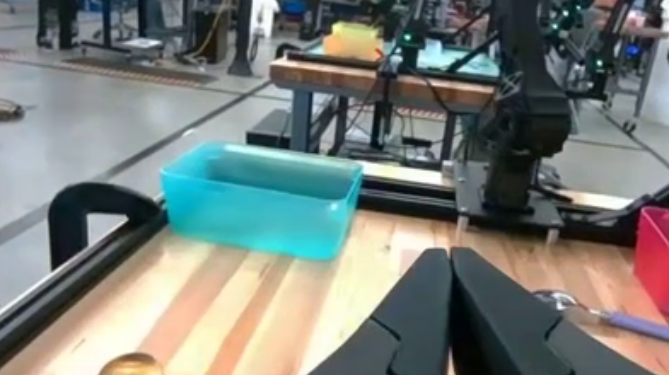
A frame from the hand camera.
How far is the spot at [470, 74] located from the spot at [113, 132]? I need it in m. Answer in JSON. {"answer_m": 2.59}
The spot at [144, 70] or the spot at [113, 132]: which one is farther away from the camera? Answer in JSON. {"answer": "spot at [144, 70]"}
camera-to-spot at [149, 316] minus camera-to-spot at [478, 295]? I need it in m. Answer in JSON. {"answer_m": 0.37}
Estimate the camera's range to the spot at [319, 72]. I need it in m. Answer in JSON. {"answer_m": 1.69}
Compare the depth of the spot at [263, 132] and the spot at [470, 74]; which is closer to the camera? Answer in JSON. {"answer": "spot at [470, 74]"}
